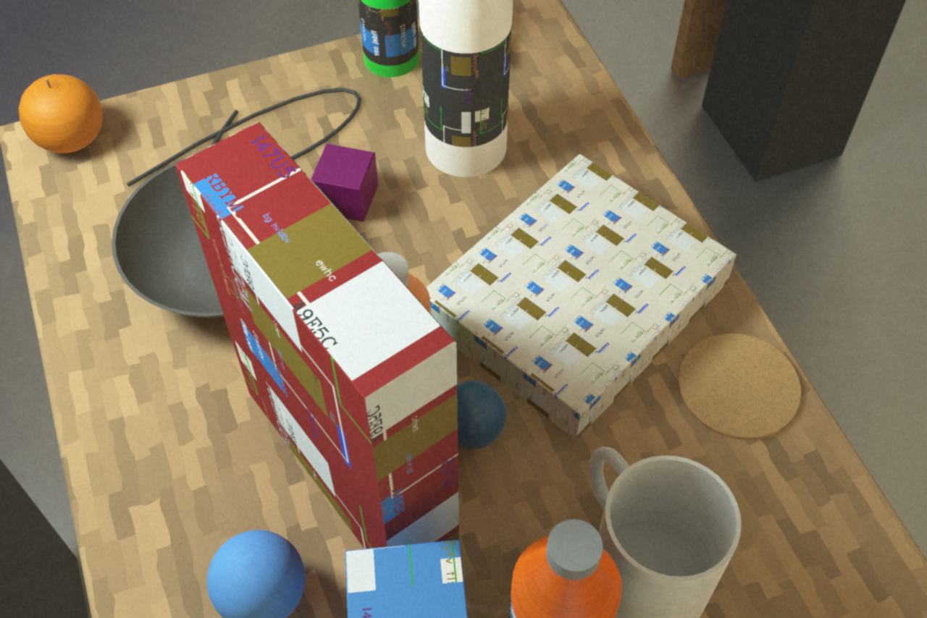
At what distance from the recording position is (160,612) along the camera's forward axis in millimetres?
777

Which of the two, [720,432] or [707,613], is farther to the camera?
[720,432]

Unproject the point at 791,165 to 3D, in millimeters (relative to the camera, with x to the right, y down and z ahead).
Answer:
(670, -293, 2235)

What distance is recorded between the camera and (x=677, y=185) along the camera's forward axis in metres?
1.002

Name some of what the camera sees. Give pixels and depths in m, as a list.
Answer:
- bottle (565, 576): 0.596 m
- ball (256, 577): 0.725 m

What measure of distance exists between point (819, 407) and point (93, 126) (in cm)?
68.0

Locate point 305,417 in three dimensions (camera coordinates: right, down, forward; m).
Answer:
(-0.104, 0.072, 0.725)

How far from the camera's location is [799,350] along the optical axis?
6.590ft

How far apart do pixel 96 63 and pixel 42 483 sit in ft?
3.383

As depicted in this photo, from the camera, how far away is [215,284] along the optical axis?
0.751m

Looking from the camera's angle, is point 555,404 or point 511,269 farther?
point 511,269

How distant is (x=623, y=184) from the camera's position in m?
0.948

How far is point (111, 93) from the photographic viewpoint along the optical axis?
2.389 metres

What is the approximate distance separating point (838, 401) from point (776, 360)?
114.1cm

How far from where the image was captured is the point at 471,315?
0.871 m

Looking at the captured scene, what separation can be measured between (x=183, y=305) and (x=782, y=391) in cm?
49.2

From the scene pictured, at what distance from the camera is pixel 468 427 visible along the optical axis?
81.2 centimetres

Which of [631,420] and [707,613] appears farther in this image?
[631,420]
